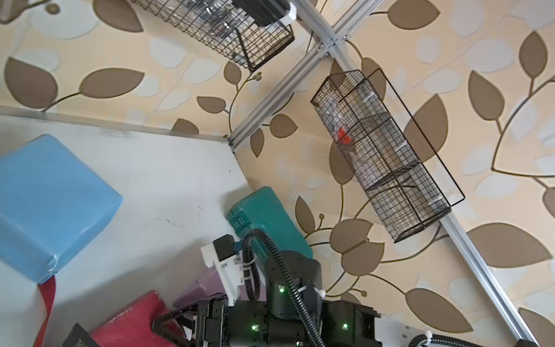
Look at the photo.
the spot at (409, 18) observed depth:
28.0 inches.
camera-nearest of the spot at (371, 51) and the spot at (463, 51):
The spot at (463, 51).
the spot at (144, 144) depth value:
25.5 inches.
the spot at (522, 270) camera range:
23.1 inches.
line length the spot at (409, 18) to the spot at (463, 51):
5.8 inches.
